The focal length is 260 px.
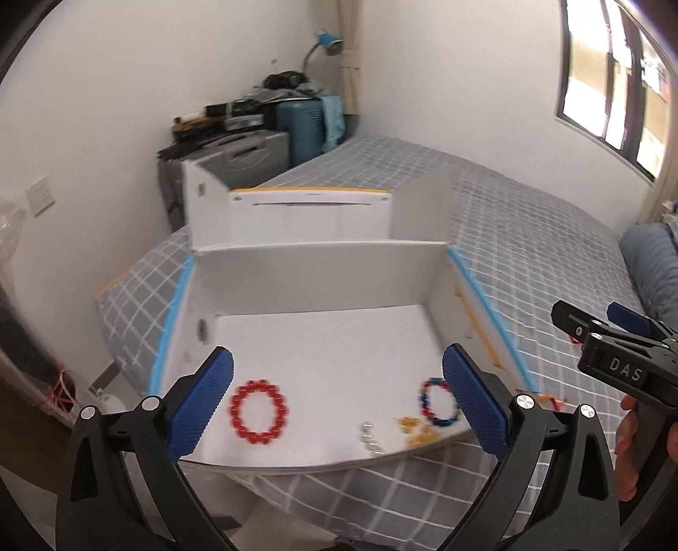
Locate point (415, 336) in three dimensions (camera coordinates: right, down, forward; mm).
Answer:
(115, 85, 367)

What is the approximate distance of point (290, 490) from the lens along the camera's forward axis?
0.214 m

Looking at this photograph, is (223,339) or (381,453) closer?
(381,453)

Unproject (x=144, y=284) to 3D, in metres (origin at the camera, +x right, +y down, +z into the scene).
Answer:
(-0.360, 0.011, 0.387)

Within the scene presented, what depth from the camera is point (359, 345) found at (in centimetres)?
35.1

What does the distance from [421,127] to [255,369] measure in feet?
4.185

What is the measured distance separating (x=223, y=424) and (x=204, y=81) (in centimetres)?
106.2

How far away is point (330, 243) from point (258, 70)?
3.532ft

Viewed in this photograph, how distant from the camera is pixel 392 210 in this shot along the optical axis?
55.6 cm

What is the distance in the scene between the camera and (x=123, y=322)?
334mm

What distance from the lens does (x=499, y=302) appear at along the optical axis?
17.15 inches

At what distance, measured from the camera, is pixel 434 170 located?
96.7cm

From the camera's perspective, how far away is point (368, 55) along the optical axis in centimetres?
94.8

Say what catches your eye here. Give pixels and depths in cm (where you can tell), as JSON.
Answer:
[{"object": "open white cardboard box", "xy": [322, 271], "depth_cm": 33.8}, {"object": "multicoloured bead bracelet", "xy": [439, 403]}, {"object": "red bead bracelet", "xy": [259, 411]}]

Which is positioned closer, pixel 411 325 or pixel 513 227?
pixel 411 325

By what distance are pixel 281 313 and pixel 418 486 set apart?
30.1 cm

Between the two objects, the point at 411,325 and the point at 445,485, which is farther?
the point at 411,325

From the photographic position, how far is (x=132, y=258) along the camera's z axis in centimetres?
73.2
